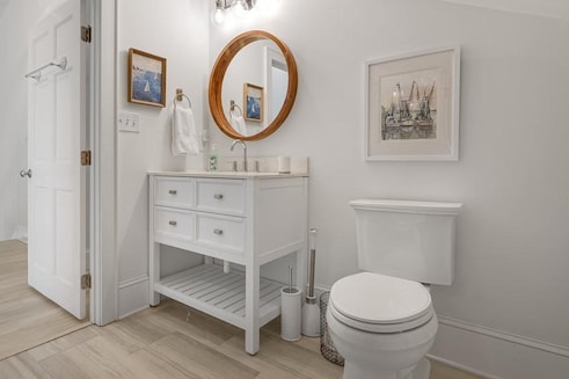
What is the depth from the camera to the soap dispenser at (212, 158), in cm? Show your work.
Edges: (213, 143), (212, 171)
Actual span parallel to the image plane ≈ 20.1 cm
Apparent span = √((213 - 212)² + (171 - 143)²) = 28 px
Focal length ≈ 320 px
Depth = focal length · actual span / apparent span = 320 · 20.1 / 28 = 229.7 cm
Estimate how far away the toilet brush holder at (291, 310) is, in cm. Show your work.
Edges: (291, 286), (291, 341)
Actual span parallel to the image plane ≈ 28.9 cm
Apparent span = 341 - 286 = 55 px
Depth = focal length · actual span / apparent span = 320 · 28.9 / 55 = 168.1 cm
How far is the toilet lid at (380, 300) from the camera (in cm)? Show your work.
Edges: (330, 290), (431, 304)
Actual span parallel to the image plane ≈ 35.5 cm
Apparent span = √((431 - 330)² + (304 - 290)²) = 102 px
Depth = focal length · actual span / apparent span = 320 · 35.5 / 102 = 111.4 cm
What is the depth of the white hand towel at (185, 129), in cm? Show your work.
Edges: (185, 106), (185, 154)
Actual span parallel to the image plane ≈ 32.7 cm
Apparent span = 154 - 106 = 48 px
Depth = focal length · actual span / apparent span = 320 · 32.7 / 48 = 218.0 cm
